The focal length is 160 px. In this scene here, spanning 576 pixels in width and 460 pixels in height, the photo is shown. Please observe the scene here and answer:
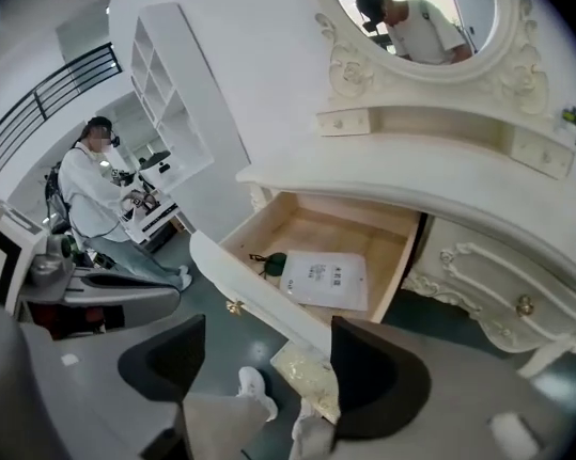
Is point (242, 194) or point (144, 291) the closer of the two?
point (144, 291)

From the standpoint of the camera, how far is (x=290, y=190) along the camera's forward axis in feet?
1.08

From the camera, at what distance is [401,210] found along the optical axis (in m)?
0.27

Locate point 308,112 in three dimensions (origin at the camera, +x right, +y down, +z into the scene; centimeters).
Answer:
(9.2, -48.9, 60.0)

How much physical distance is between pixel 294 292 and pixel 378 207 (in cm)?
23.4

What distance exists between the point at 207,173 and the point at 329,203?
83.2 cm

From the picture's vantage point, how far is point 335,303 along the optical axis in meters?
0.24

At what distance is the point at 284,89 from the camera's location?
0.58m

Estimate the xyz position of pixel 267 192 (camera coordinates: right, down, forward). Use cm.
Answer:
(-6.0, -11.3, 47.7)

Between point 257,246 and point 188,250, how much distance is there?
5.193ft

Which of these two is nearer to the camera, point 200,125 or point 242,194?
point 200,125

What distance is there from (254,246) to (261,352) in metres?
0.64

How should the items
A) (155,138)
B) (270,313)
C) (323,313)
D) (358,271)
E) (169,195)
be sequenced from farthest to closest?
(155,138), (169,195), (358,271), (323,313), (270,313)

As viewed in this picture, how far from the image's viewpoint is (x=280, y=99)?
63.3cm

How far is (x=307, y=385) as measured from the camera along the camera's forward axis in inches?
11.35

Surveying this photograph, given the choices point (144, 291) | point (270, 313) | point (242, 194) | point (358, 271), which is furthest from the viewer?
point (242, 194)

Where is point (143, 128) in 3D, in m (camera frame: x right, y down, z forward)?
(-3.244, -2.435, 2.570)

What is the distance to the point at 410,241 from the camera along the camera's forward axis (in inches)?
8.01

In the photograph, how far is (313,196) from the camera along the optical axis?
1.375ft

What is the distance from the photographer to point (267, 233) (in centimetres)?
40.9

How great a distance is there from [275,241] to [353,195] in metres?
0.21

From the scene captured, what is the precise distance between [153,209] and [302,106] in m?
0.94

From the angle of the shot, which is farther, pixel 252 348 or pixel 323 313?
pixel 252 348
